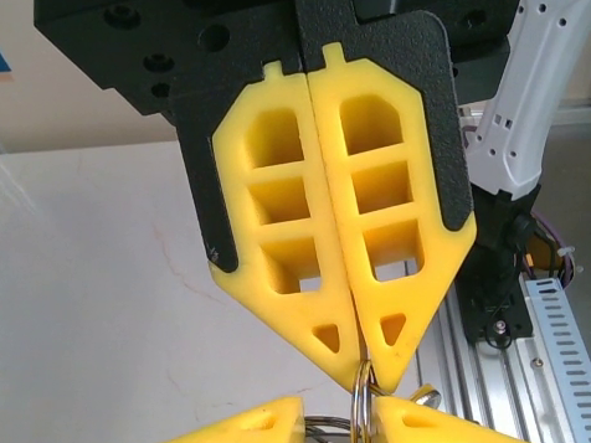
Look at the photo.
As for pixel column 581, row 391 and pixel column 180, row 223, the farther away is pixel column 180, row 223.
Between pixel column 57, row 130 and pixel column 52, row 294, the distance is 0.346m.
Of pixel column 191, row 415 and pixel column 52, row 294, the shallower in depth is pixel column 191, row 415.
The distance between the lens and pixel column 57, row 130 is 0.855m.
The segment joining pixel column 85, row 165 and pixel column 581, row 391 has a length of 0.751m.
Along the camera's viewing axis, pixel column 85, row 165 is 0.802m out.
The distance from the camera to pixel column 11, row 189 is 0.786m.
